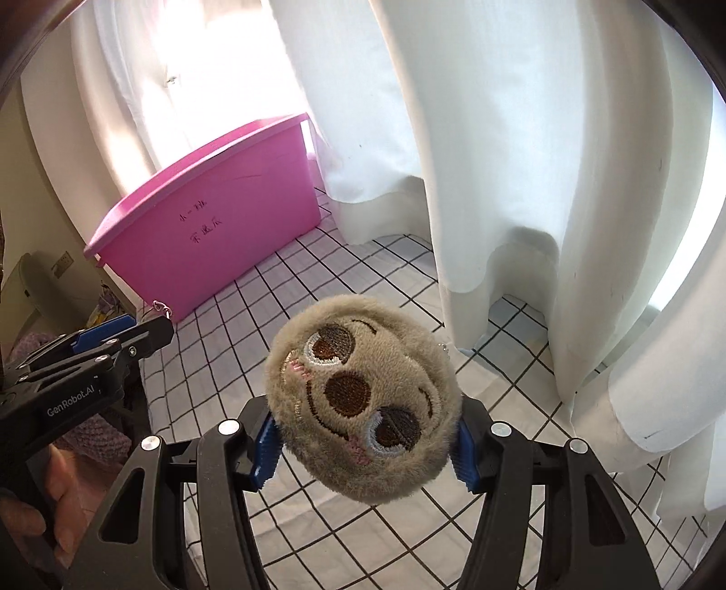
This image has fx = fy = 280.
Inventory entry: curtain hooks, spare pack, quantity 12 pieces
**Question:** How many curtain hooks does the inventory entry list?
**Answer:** The entry lists 12 pieces.

**Question:** I need to know: is pixel (166, 396) nearer the camera than pixel (220, 498) is?
**Answer:** no

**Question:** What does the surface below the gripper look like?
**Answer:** It is a white surface with a grid of black lines.

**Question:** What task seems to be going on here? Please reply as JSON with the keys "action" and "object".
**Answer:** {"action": "holding or moving with a gripper", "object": "plush toy with a smiling face"}

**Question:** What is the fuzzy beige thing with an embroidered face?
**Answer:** It is a small round plush toy with a smiling animal face.

